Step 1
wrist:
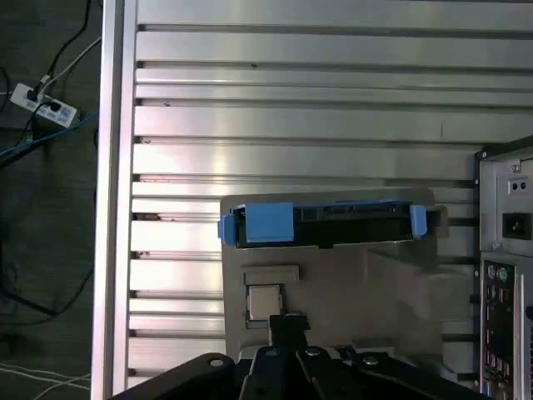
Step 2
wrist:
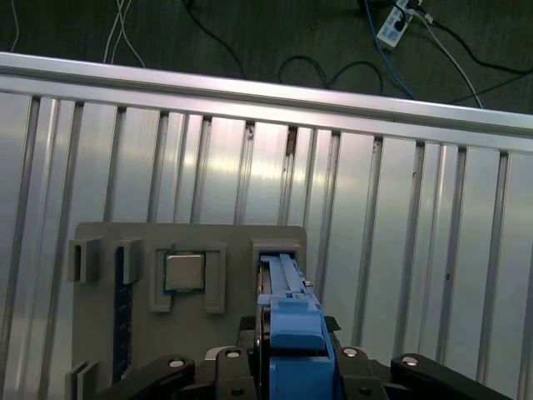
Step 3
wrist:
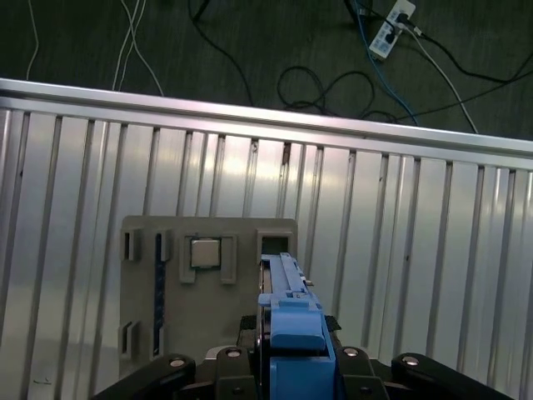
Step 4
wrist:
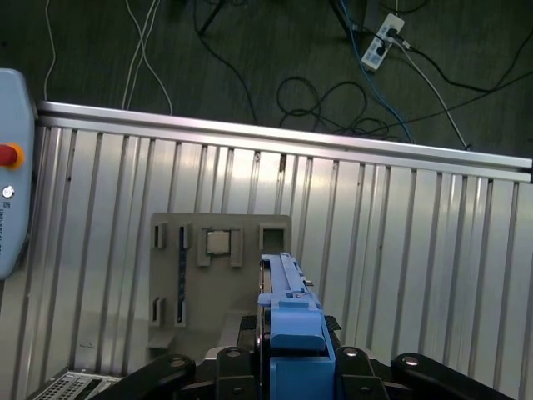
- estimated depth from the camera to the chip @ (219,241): 48 cm.
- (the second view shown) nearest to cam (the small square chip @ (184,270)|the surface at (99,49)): The small square chip @ (184,270).
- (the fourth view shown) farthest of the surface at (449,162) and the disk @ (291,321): The surface at (449,162).
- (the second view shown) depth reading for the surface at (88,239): 28 cm.
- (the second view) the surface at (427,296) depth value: 31 cm.
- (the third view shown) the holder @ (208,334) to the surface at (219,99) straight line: 103 cm.
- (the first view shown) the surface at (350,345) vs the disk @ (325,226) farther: The surface at (350,345).
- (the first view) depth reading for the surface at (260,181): 34 cm.
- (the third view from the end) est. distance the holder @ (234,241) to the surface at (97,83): 20 cm.
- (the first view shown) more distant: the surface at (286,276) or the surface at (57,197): The surface at (57,197).
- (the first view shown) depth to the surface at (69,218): 118 cm.
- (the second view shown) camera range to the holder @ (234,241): 29 cm.
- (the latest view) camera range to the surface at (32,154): 47 cm.
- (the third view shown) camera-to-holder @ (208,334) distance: 39 cm.
